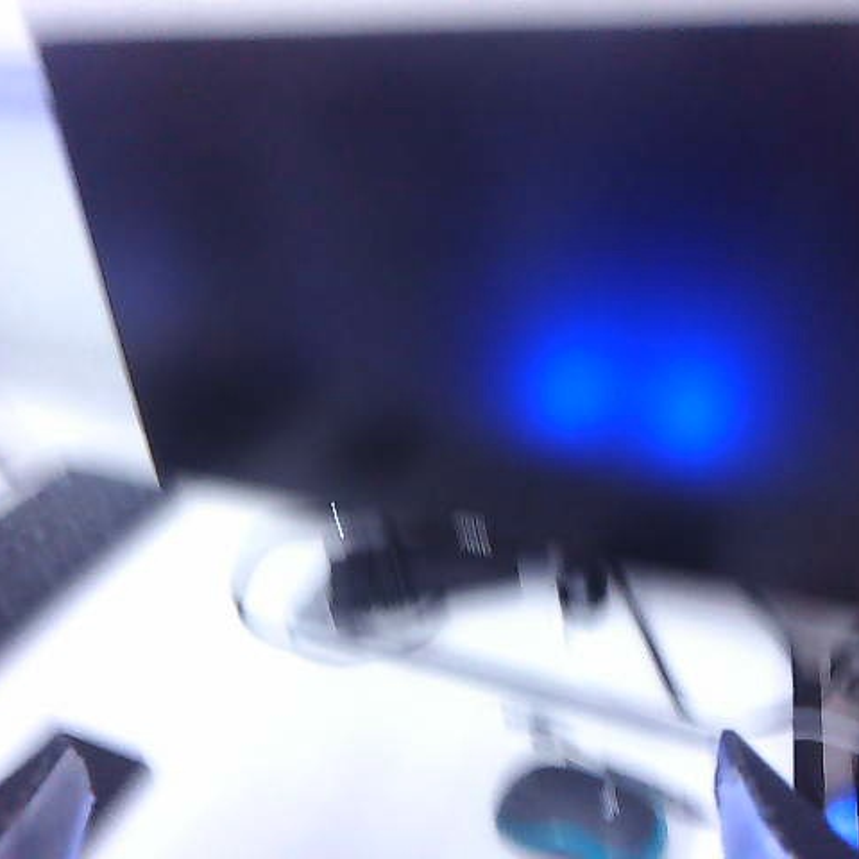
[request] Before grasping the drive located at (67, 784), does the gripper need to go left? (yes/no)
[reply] yes
